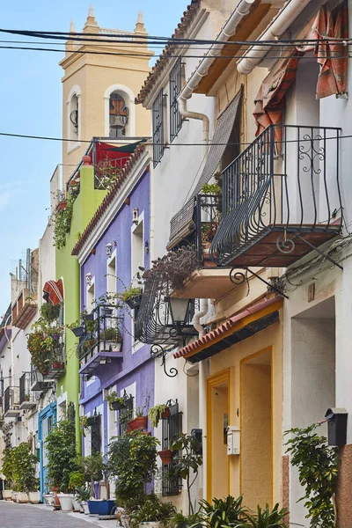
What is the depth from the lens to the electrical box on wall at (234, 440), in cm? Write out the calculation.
Edge pixels: (233, 426), (233, 455)
Physical size parallel to the image plane ≈ 36.7 cm
Apparent size = 455 - 426 = 29 px
Focal length ≈ 1090 px
Distance = focal length * physical size / apparent size = 1090 * 36.7 / 29 = 1379.4 cm
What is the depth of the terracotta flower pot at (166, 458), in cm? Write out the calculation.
Edge pixels: (165, 449), (165, 466)
Physical size parallel to the image plane ≈ 26.1 cm
Apparent size = 466 - 449 = 17 px
Distance = focal length * physical size / apparent size = 1090 * 26.1 / 17 = 1673.5 cm
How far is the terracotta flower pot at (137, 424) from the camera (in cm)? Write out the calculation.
Edge pixels: (127, 423), (147, 423)
Physical size parallel to the image plane ≈ 37.6 cm
Apparent size = 147 - 127 = 20 px
Distance = focal length * physical size / apparent size = 1090 * 37.6 / 20 = 2049.2 cm
